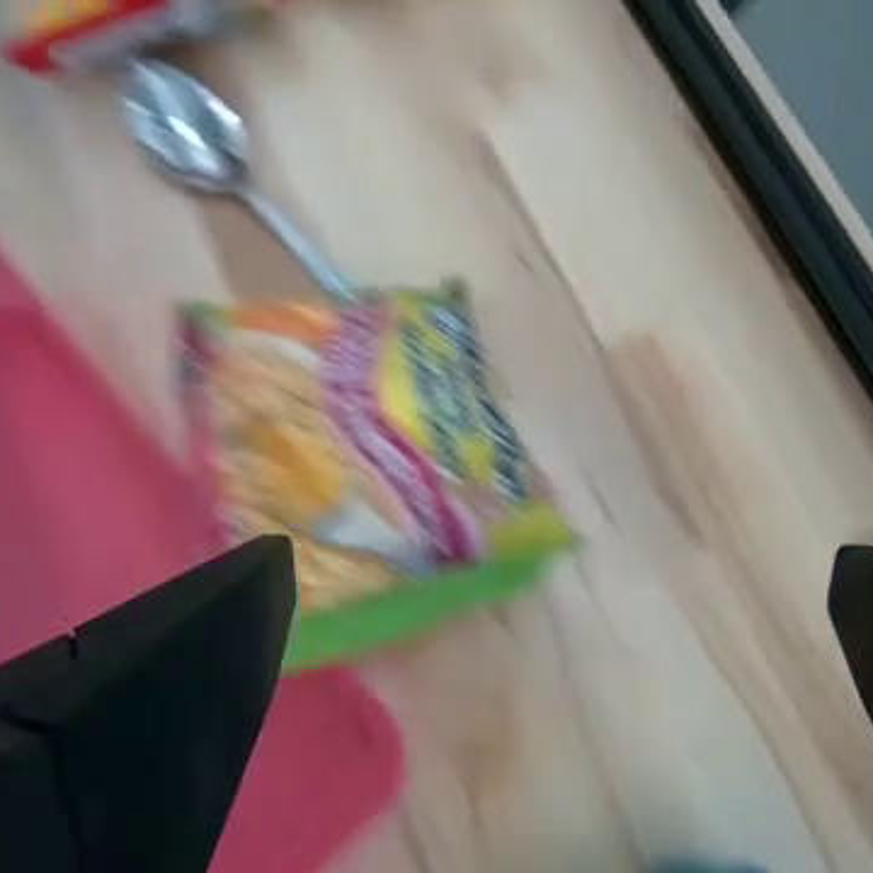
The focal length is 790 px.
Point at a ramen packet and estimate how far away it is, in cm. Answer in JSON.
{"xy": [362, 459], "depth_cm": 24.2}
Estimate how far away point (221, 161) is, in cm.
32.7
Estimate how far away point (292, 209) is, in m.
0.338
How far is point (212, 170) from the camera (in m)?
0.326
